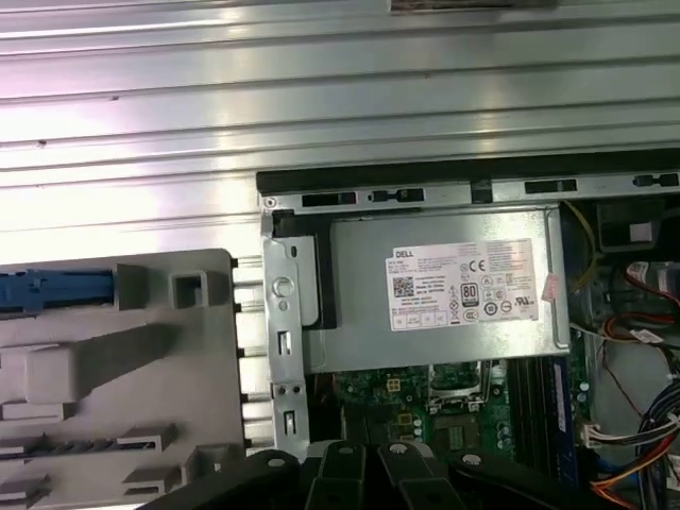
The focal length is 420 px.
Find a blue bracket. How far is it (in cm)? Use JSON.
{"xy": [32, 291], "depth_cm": 24.0}
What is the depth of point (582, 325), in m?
0.355
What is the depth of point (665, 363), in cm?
37.9
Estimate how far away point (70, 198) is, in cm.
37.8
